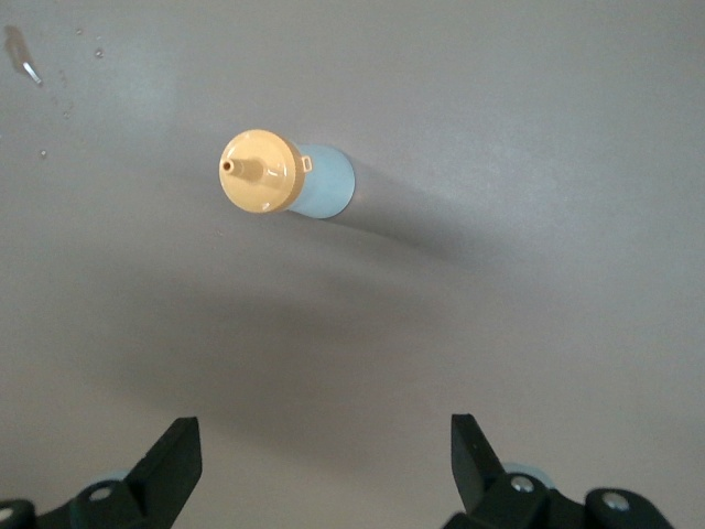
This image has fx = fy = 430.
Query: Tell me whether the bottle at x=289, y=177 is closer to the camera than pixel x=553, y=271. Answer in JSON.
Result: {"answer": true}
Query: Check whether pixel x=41, y=31 lies at a greater depth than pixel x=644, y=64. Answer in JSON.
Result: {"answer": true}
Query: Depth estimate for pixel x=321, y=418, please. (in cm) Roughly is fine. Answer in JSON.
Result: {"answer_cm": 47}
Query: If I drew a straight line from the bottle at x=289, y=177 to pixel x=595, y=332, how long would it be? (in cm) Roughly is fine. Answer in JSON.
Result: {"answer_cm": 32}
